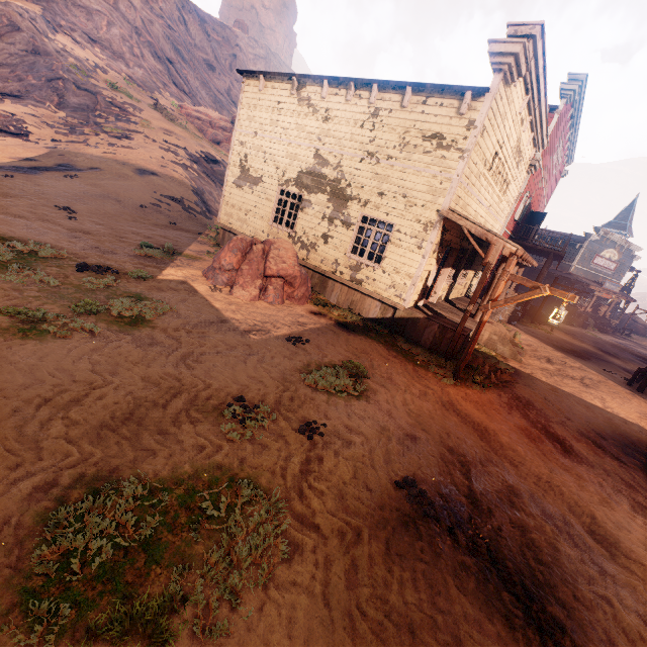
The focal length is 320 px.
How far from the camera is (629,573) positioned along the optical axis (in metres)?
4.34

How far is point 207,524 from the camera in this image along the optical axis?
320 centimetres

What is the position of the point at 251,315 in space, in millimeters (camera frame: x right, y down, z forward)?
(-1946, -204, 8711)

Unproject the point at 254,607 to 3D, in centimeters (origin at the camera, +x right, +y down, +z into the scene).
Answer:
(-59, 240, 274)

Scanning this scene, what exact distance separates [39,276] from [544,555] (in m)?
10.3

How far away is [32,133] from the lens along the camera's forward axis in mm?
20531

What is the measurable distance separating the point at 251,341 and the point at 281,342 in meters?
0.76

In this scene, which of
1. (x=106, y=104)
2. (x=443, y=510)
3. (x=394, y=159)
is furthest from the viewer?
(x=106, y=104)

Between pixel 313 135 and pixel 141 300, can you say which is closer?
pixel 141 300

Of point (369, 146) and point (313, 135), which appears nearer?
point (369, 146)

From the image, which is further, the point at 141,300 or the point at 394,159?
the point at 394,159

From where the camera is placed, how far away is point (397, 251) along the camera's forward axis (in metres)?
10.4

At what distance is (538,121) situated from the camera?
12.7m

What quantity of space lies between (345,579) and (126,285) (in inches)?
311

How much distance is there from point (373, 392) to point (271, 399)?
237 cm

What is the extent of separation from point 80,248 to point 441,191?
10751mm

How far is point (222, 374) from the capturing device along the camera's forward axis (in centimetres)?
577

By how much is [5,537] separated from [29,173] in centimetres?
1899

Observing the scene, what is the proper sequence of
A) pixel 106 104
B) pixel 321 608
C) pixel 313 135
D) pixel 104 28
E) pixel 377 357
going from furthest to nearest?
pixel 104 28, pixel 106 104, pixel 313 135, pixel 377 357, pixel 321 608

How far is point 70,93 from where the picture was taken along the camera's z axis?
24.7 meters

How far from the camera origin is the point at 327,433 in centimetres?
514

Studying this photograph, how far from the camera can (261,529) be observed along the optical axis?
3.27 meters

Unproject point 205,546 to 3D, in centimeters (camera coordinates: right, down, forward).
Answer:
(-112, 211, 306)
